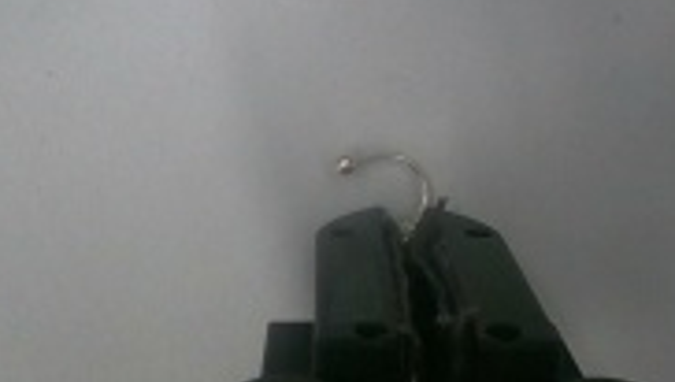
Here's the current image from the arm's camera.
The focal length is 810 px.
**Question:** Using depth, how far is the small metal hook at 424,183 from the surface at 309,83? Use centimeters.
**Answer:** The 3D distance between the small metal hook at 424,183 and the surface at 309,83 comes to 1.9 cm.

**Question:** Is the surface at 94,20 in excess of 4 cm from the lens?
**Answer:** Yes

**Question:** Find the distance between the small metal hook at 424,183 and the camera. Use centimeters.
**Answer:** The camera is separated from the small metal hook at 424,183 by 10.4 cm.

